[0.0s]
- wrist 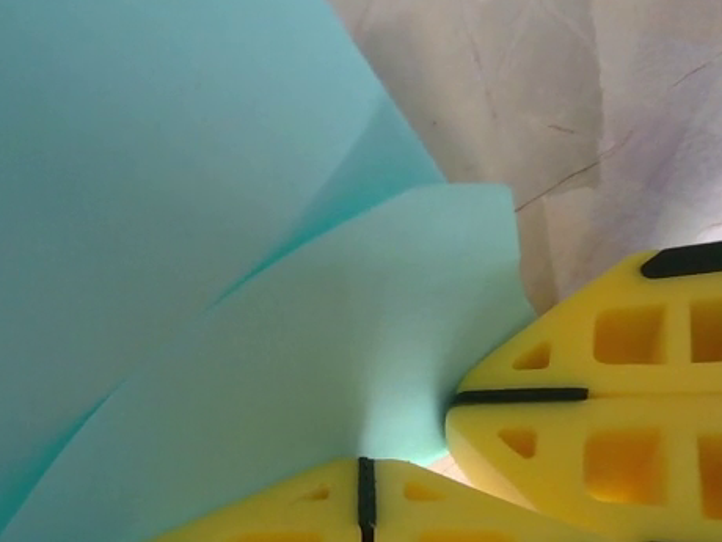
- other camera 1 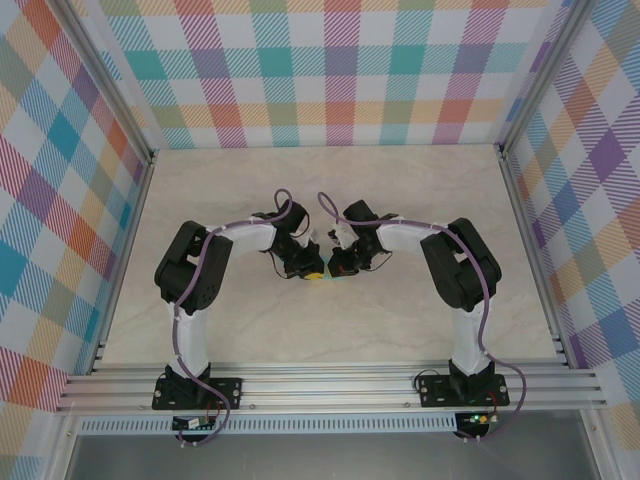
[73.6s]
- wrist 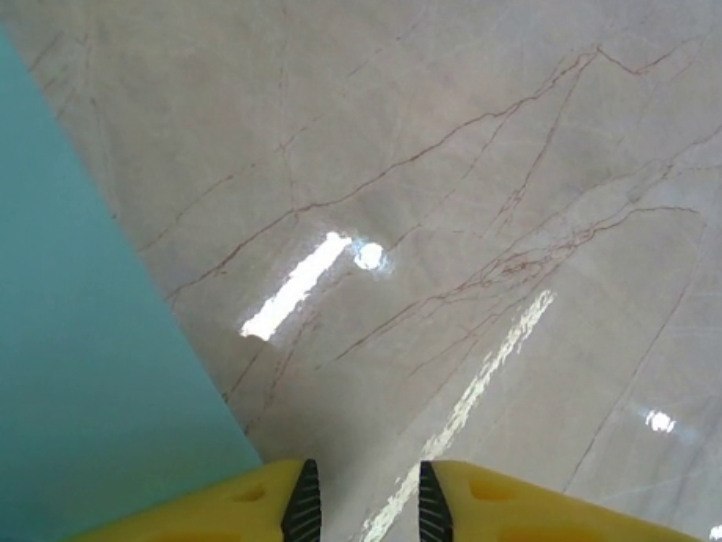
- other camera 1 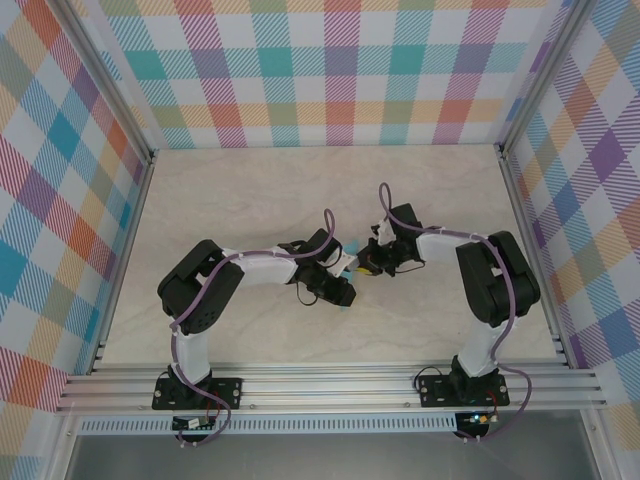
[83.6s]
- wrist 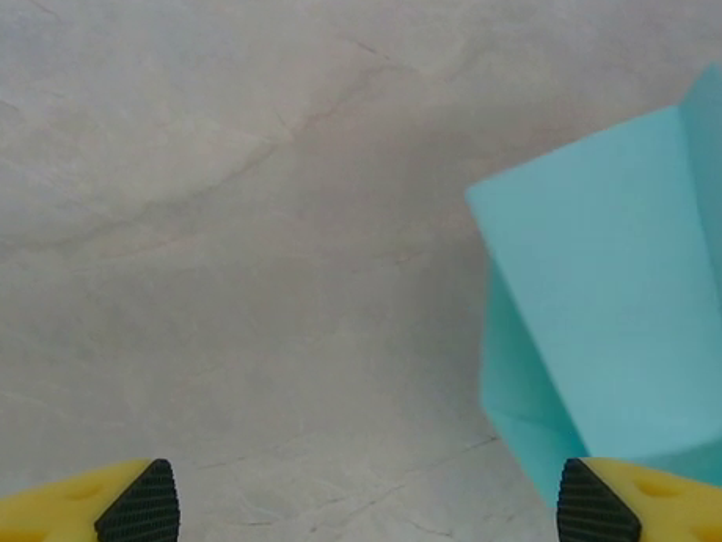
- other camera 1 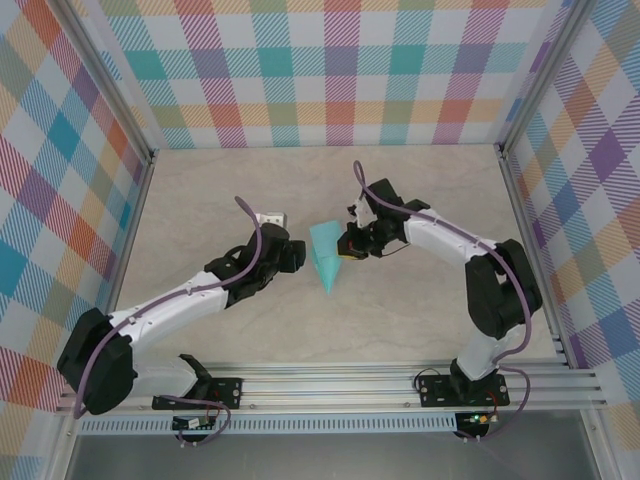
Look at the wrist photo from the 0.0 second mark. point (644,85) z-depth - 93mm
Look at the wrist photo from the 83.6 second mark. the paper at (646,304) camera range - 182mm
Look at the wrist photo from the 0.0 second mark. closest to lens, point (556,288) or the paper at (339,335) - The paper at (339,335)
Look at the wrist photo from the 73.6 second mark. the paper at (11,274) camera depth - 71mm
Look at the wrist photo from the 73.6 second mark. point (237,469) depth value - 90mm
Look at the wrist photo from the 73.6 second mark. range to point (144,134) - 76mm
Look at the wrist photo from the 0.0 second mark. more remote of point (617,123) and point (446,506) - Point (617,123)
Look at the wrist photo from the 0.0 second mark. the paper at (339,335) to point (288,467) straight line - 20mm
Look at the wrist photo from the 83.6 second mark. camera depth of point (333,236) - 262mm
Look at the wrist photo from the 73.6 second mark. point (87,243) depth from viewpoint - 74mm
